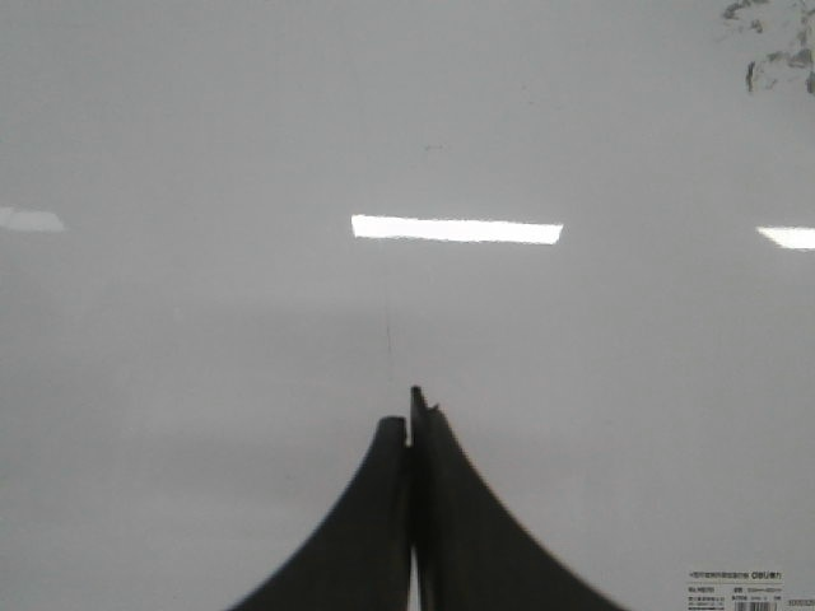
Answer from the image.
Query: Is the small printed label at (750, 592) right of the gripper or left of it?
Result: right
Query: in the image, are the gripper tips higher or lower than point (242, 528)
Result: higher
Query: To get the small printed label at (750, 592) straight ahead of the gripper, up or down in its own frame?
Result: down
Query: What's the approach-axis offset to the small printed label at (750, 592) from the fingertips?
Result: about 15.3 cm
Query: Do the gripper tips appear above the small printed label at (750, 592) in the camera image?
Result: yes
